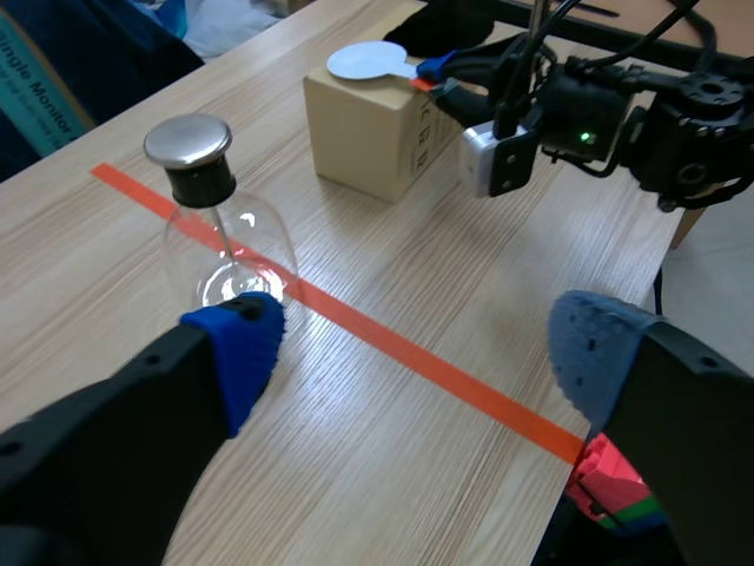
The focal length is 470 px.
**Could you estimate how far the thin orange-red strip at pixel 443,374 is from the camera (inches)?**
Approximately 13.4 in.

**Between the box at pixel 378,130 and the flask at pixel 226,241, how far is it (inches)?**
Approximately 6.6 in.

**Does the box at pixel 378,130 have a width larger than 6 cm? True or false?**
True.

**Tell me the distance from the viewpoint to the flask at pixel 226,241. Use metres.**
Approximately 0.308 m.

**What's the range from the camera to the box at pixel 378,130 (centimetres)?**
Approximately 39.3 cm.

